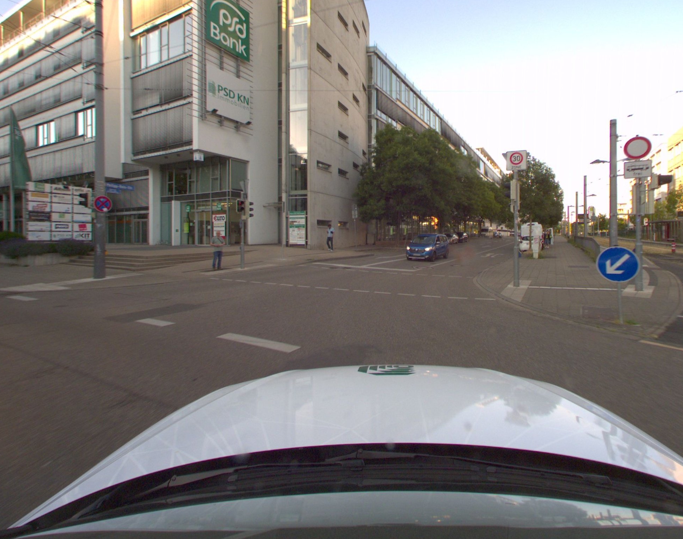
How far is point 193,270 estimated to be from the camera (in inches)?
630

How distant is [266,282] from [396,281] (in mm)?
4599

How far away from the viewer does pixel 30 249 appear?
60.7ft

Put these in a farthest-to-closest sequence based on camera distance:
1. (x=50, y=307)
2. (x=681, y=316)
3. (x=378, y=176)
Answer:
(x=378, y=176) > (x=50, y=307) > (x=681, y=316)

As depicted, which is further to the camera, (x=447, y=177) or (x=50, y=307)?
(x=447, y=177)

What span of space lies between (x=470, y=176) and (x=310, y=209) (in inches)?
804

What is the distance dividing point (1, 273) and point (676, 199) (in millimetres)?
61719

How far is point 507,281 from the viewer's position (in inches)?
448

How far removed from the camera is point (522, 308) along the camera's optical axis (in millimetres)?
7026

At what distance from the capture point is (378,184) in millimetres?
26070

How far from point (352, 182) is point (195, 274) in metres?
18.5

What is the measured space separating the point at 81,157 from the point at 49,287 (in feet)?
88.5

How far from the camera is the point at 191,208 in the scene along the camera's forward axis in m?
29.5

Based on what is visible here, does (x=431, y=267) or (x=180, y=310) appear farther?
(x=431, y=267)

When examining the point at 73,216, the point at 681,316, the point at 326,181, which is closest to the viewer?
the point at 681,316

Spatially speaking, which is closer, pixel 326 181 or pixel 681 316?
pixel 681 316

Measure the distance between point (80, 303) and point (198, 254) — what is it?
10281 mm

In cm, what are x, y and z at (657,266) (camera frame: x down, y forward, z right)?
(-10, 1475, 1519)

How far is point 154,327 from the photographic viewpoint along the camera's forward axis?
6.62 meters

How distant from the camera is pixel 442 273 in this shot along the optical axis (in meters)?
14.8

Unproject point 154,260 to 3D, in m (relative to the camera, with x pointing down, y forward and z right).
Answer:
(-0.50, 17.15, -8.62)

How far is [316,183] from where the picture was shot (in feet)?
81.0

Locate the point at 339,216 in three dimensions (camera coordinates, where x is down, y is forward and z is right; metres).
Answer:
(-4.33, 27.99, -0.01)
